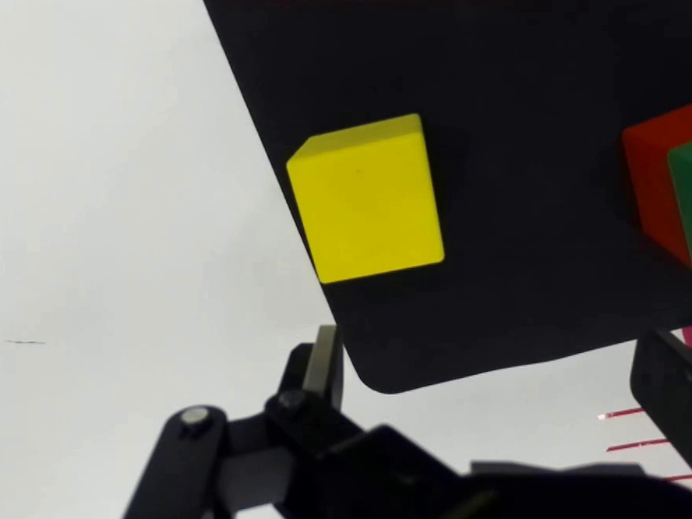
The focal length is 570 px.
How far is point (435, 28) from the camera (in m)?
0.230
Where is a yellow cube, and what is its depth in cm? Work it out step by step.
Location: (360, 174)
Endpoints: (300, 213), (432, 186)
Size in pixels = √((432 - 300)² + (213 - 186)²) = 135 px
True size ≈ 4.9 cm
Distance = focal length × true size / size in pixels = 570 × 4.9 / 135 = 20.7 cm
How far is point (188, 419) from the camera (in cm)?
10.8
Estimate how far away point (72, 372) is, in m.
0.308
